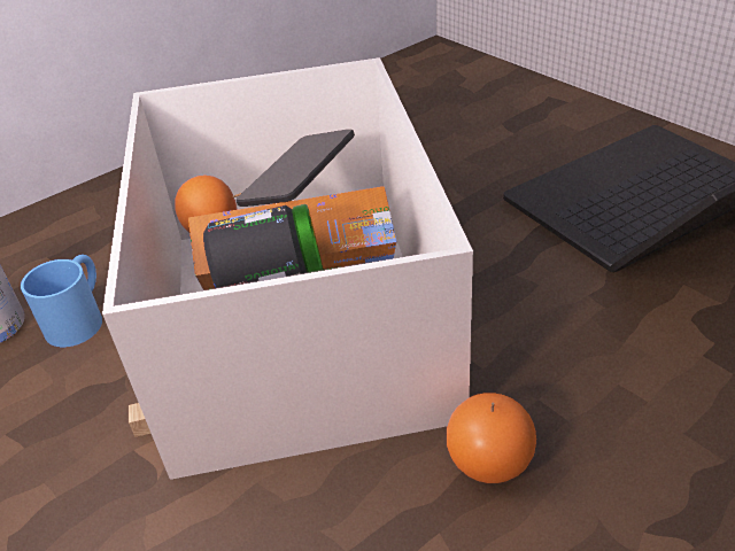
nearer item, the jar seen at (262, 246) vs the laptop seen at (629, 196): The jar.
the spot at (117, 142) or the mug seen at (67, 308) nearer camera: The mug seen at (67, 308).
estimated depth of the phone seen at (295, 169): 0.814 meters.
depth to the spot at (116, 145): 1.171 meters.
